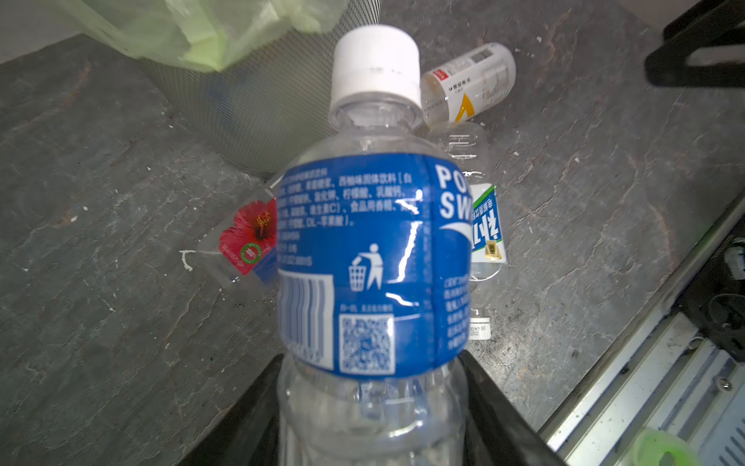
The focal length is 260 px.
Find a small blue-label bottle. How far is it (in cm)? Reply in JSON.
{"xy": [376, 202], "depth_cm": 6.2}
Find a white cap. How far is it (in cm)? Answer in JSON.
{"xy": [376, 54], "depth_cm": 7.9}
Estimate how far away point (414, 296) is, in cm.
6.1
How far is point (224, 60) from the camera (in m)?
0.137
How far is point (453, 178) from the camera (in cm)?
7.0
